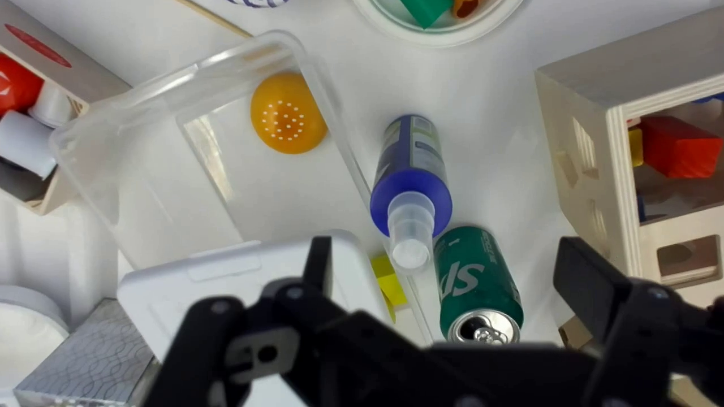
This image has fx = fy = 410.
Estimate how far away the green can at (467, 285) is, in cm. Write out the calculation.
Physical size ≈ 5.9 cm
Opposite edges: (439, 288), (514, 282)
Size in pixels = √((514 - 439)² + (288 - 282)²) = 75 px
Distance from the camera = focal length · physical size / size in pixels = 410 · 5.9 / 75 = 32.3 cm
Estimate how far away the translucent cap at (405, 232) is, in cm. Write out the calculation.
Physical size ≈ 2.2 cm
Opposite edges: (389, 232), (432, 232)
Size in pixels = 432 - 389 = 43 px
Distance from the camera = focal length · physical size / size in pixels = 410 · 2.2 / 43 = 21.0 cm
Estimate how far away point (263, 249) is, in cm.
29.5
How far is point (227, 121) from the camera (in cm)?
38.3
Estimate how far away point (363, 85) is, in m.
0.36
